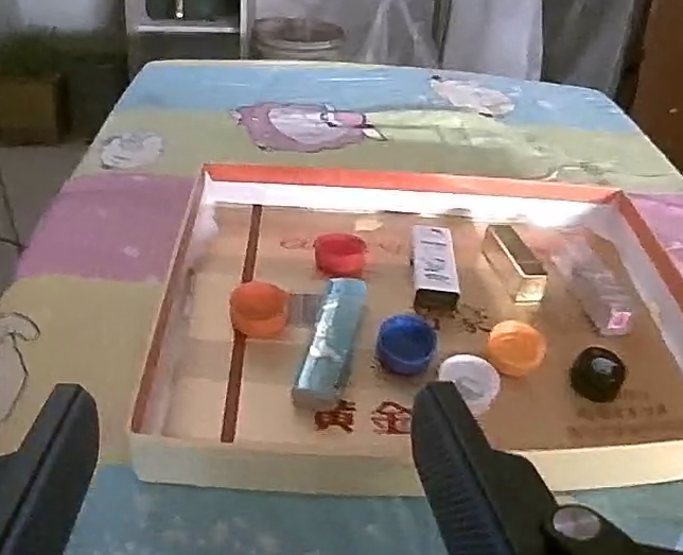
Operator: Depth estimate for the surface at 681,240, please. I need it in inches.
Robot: About 18.0 in.
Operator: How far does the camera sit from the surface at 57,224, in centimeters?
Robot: Approximately 39.7 cm.
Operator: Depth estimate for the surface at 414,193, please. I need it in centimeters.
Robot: Roughly 43.5 cm from the viewpoint.
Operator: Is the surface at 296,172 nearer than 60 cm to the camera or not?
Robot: yep
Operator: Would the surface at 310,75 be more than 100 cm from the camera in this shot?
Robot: nope
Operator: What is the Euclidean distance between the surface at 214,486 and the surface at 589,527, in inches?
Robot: Roughly 8.1 in in a straight line.
